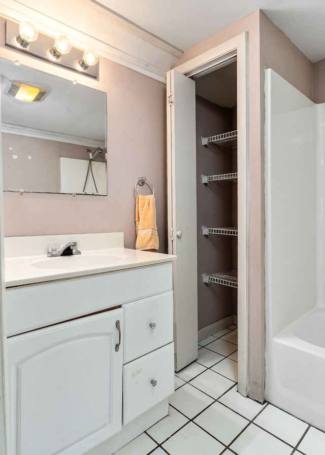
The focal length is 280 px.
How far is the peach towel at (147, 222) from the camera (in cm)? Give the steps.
Edge pixels: (146, 195), (147, 250)
Physical size ≈ 36.6 cm
Size in the image = sqrt((147 - 146)^2 + (250 - 195)^2) = 55 px
Distance from the camera = focal length * physical size / size in the image = 280 * 36.6 / 55 = 186.3 cm
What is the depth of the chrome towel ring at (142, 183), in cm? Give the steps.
Edge pixels: (134, 188), (154, 189)
Physical size ≈ 13.9 cm
Size in the image = sqrt((154 - 134)^2 + (189 - 188)^2) = 20 px
Distance from the camera = focal length * physical size / size in the image = 280 * 13.9 / 20 = 194.6 cm
